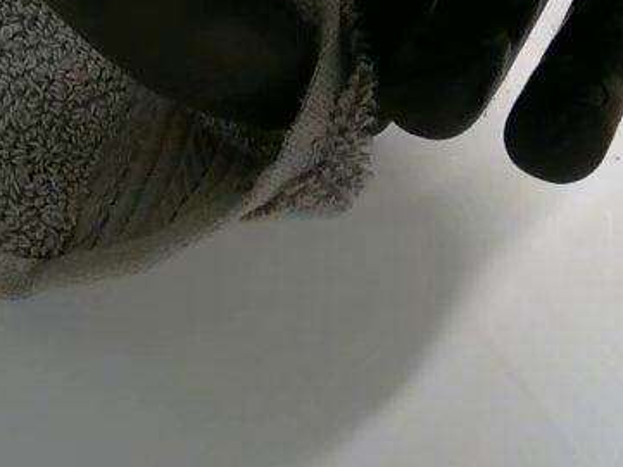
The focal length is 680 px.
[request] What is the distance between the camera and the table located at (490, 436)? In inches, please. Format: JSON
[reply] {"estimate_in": 7.7}
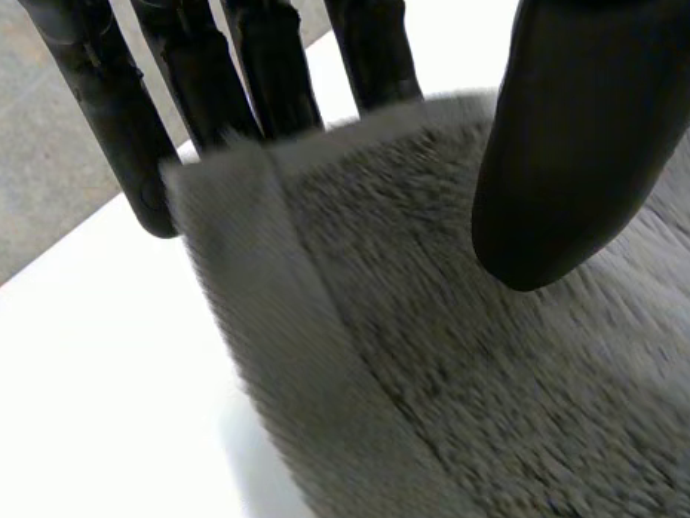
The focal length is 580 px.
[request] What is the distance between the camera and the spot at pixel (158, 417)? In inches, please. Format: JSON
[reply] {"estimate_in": 11.7}
